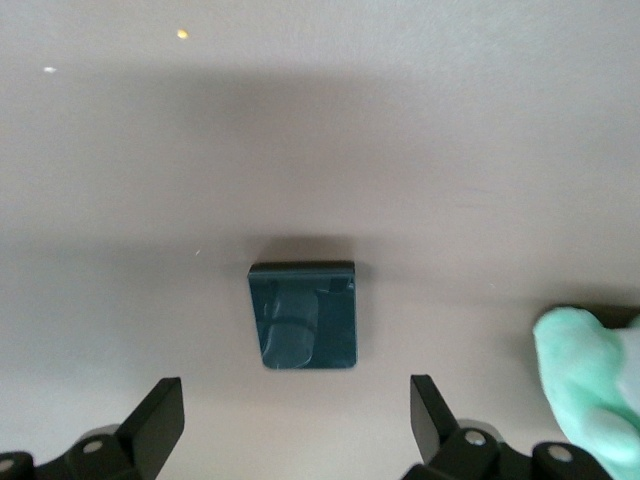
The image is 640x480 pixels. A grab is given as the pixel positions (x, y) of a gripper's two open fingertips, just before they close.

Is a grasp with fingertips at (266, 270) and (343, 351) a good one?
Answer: No

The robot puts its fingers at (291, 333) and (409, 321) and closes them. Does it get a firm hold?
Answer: No

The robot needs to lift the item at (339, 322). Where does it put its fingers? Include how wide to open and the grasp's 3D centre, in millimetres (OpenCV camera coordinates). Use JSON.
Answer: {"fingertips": [[245, 314], [370, 314]], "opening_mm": 90, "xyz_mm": [-11, 52, 275]}

